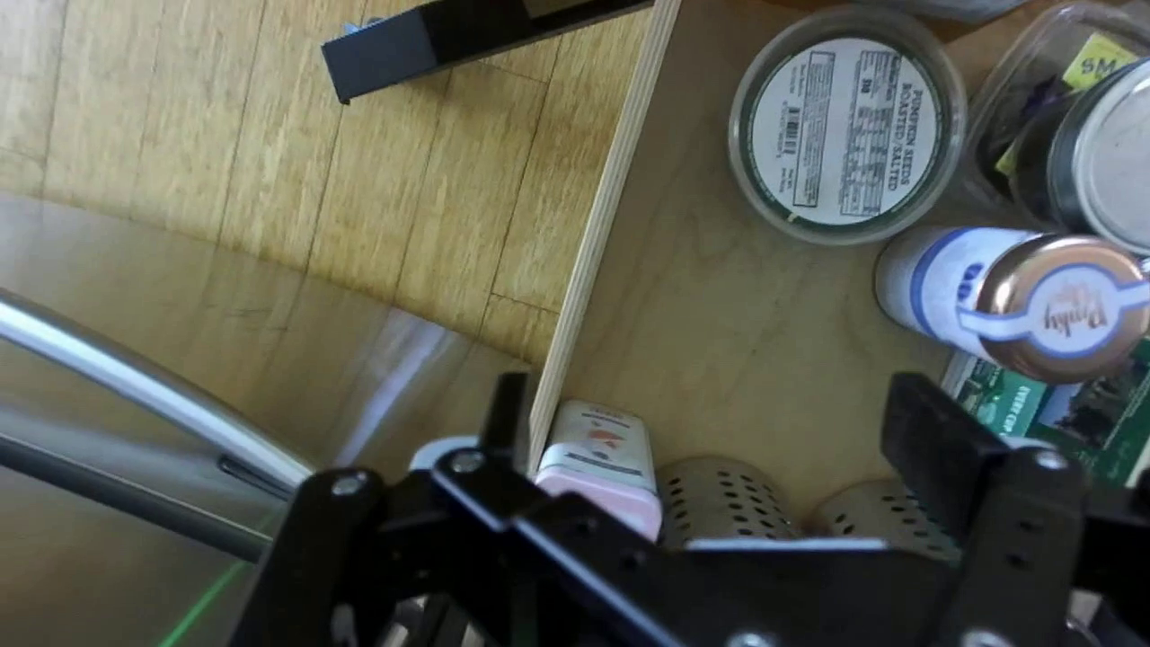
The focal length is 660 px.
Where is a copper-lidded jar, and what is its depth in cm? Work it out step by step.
Position in the image: (1065, 305)
Endpoints: (1006, 367), (1020, 229)
Span in the image = √((1020 − 1006)² + (367 − 229)²) = 139 px
Physical span ≈ 6.5 cm
Distance from the camera = focal length × physical span ÷ span in the image = 660 × 6.5 ÷ 139 = 30.9 cm
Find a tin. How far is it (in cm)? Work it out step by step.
Position in the image: (847, 130)
Endpoints: (728, 125), (965, 125)
Span in the image = 965 − 728 = 237 px
Physical span ≈ 12.1 cm
Distance from the camera = focal length × physical span ÷ span in the image = 660 × 12.1 ÷ 237 = 33.7 cm
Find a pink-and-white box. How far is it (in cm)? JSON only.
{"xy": [602, 463], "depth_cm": 34.4}
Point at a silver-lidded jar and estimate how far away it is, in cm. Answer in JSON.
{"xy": [1113, 157], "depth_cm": 28.4}
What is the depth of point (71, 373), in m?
0.467
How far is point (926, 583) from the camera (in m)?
0.088
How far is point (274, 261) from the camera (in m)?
1.021
